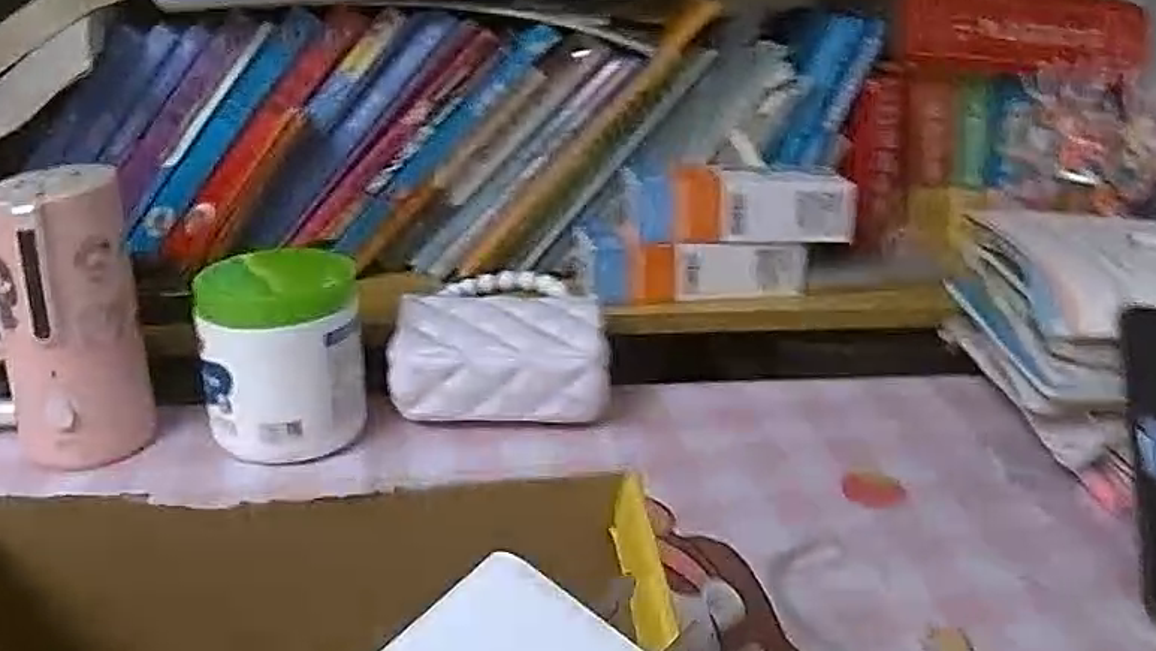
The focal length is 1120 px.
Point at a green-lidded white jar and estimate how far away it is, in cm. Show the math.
Location: (277, 352)
Edge pixels: (270, 250), (292, 465)
Size in pixels = √((292 − 270)² + (465 − 250)²) = 216 px
Real size ≈ 12.3 cm
Depth = focal length × real size / size in pixels = 1120 × 12.3 / 216 = 63.8 cm
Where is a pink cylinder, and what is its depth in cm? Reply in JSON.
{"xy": [68, 329], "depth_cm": 59.1}
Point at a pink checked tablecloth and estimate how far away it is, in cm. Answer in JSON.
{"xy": [935, 464], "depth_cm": 60.5}
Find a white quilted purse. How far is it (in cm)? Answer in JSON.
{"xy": [501, 367], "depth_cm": 62.9}
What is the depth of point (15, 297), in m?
0.580
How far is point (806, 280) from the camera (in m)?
0.731
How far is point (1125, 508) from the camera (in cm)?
54.5
